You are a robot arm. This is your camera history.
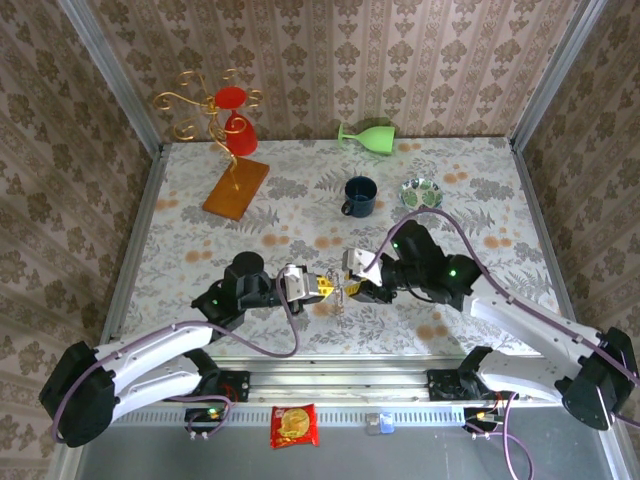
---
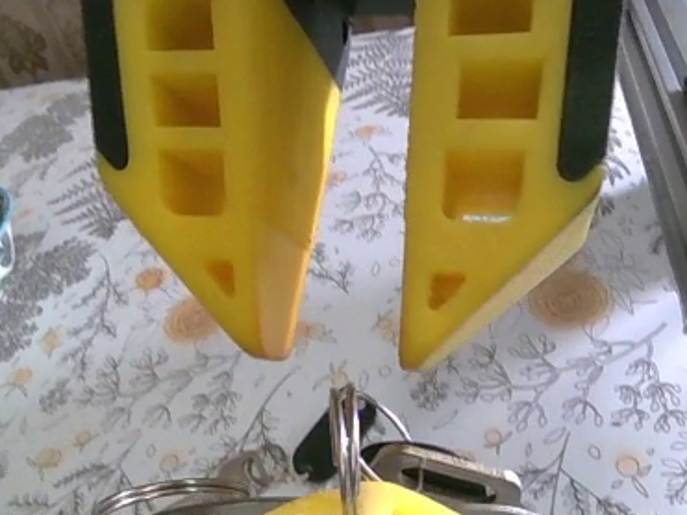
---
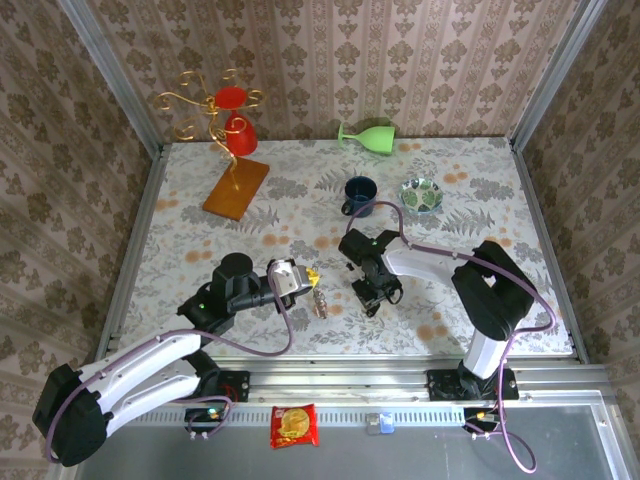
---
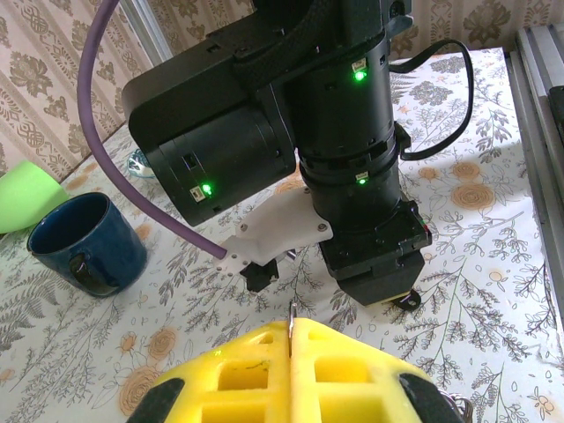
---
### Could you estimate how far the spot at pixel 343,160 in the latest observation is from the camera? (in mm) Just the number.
177

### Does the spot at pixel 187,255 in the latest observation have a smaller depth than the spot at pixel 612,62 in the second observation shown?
Nope.

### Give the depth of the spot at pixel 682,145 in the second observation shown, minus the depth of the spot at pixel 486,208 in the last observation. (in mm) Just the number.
102

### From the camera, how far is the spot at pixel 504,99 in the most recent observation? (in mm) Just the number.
444

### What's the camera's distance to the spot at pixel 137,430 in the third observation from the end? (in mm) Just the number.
357

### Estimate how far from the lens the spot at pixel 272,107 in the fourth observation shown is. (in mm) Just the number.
146

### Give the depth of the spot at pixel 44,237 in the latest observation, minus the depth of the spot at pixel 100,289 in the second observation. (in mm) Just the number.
-89

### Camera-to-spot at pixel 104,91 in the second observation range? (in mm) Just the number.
107

